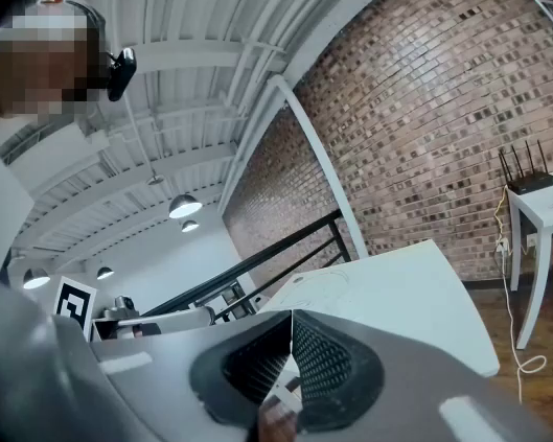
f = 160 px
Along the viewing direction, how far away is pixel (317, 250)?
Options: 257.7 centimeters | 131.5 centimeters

131.5 centimeters

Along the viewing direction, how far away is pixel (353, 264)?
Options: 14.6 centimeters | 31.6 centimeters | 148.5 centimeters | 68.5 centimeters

68.5 centimeters

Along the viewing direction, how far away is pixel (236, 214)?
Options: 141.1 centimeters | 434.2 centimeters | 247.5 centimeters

434.2 centimeters

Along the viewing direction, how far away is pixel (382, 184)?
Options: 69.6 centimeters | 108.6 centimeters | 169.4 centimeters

108.6 centimeters

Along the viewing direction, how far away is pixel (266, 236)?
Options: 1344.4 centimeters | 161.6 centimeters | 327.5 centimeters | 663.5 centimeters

327.5 centimeters

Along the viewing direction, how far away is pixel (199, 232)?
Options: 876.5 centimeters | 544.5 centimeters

544.5 centimeters

